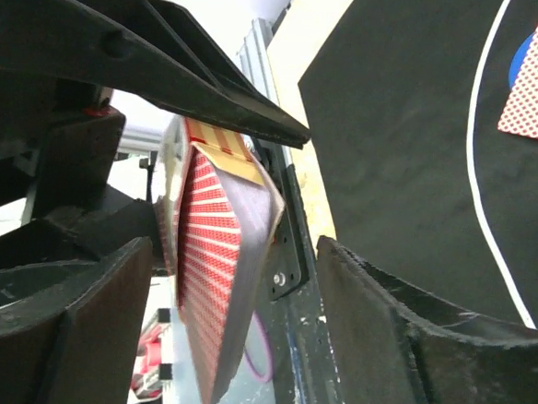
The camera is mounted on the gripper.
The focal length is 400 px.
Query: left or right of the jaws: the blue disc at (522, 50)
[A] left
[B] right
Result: B
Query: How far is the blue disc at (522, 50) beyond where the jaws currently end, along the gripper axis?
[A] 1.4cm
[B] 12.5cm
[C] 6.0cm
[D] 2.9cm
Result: B
